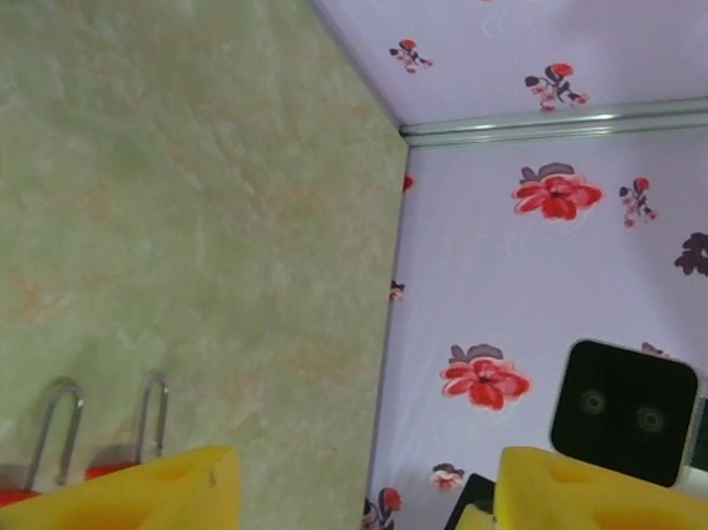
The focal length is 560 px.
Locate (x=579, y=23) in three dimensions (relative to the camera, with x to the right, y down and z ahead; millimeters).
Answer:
(247, -264, 602)

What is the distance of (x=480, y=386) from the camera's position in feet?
2.477

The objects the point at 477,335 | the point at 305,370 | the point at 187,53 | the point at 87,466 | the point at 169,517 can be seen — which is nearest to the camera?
the point at 169,517

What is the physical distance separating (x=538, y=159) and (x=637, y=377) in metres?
0.667

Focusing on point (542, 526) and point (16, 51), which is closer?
point (542, 526)

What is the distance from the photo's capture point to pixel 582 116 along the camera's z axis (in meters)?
0.765

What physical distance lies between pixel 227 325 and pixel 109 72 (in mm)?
213

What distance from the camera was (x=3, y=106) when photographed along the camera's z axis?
29.6 cm

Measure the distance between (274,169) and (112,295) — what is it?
213mm

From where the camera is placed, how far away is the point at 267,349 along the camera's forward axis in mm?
523

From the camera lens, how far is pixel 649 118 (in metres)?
0.734

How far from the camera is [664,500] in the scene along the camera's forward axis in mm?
67

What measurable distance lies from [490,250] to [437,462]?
304mm

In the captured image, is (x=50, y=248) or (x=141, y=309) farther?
(x=141, y=309)

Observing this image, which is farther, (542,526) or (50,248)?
(50,248)

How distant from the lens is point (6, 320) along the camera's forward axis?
0.983 feet

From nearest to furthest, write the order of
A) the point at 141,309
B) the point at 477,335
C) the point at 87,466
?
the point at 87,466 < the point at 141,309 < the point at 477,335

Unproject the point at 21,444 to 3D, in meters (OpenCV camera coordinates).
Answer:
(-0.184, 0.100, 0.309)

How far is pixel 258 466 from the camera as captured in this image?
0.512 meters

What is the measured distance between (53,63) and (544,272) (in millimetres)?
629

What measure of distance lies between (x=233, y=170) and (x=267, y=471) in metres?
0.281

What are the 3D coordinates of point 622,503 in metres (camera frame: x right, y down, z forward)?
(0.033, 0.029, 0.067)

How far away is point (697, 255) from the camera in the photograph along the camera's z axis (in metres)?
0.687
